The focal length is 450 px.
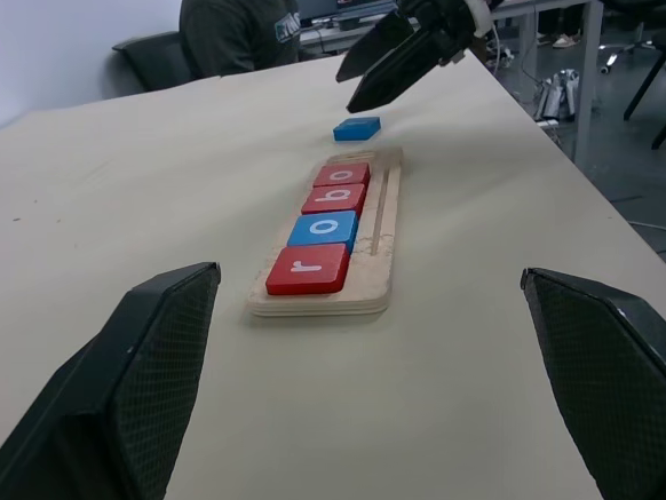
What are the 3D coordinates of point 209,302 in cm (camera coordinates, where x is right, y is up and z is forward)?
(-2.7, -1.2, 9.9)

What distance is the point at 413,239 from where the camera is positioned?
0.227 metres

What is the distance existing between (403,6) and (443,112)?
10.5 centimetres

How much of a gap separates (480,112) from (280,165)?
0.169 metres

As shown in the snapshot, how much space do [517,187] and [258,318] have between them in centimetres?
16.3

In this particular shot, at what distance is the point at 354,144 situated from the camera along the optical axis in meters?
0.358

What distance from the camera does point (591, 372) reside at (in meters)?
0.076

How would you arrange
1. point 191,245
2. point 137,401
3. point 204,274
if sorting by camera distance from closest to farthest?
point 137,401, point 204,274, point 191,245

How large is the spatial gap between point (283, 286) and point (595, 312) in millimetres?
134

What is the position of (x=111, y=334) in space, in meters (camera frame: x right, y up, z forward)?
(-0.033, -0.013, 0.066)

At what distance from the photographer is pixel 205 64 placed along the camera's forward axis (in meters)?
1.051

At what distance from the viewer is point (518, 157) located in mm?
284

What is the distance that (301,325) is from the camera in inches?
7.39

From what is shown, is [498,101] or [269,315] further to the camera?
[498,101]

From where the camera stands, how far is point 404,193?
271 millimetres

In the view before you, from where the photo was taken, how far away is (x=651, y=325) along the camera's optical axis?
6.8 centimetres

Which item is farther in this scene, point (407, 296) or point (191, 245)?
point (191, 245)

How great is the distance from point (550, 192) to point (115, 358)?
237 mm

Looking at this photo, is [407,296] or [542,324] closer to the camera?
[542,324]

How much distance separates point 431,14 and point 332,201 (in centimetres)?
14.5

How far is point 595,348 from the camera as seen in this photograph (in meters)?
0.074

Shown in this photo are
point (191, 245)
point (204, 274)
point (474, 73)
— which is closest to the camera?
point (204, 274)

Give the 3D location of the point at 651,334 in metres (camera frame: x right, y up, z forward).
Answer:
(0.048, -0.013, 0.066)
